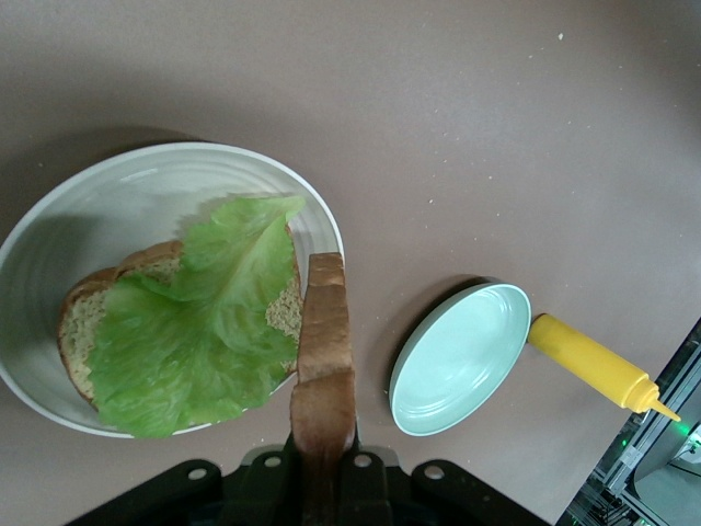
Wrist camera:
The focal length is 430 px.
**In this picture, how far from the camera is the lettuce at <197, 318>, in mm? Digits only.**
247

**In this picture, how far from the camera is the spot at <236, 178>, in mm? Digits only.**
250

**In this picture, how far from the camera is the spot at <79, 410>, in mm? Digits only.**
257

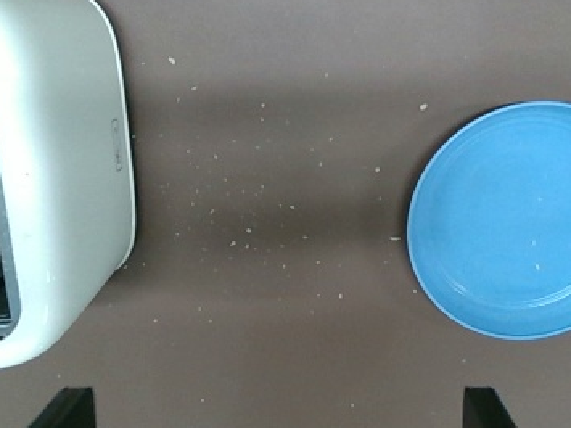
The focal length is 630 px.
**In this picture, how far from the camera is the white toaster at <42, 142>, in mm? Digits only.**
339

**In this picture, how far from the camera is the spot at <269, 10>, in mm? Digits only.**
458

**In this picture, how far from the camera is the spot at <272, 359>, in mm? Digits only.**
555

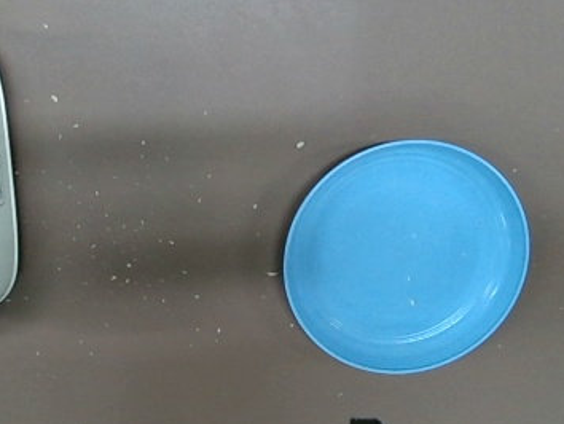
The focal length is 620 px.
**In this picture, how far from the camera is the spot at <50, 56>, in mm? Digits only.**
454

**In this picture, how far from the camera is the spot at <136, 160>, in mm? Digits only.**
484

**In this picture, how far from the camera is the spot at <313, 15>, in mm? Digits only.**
473

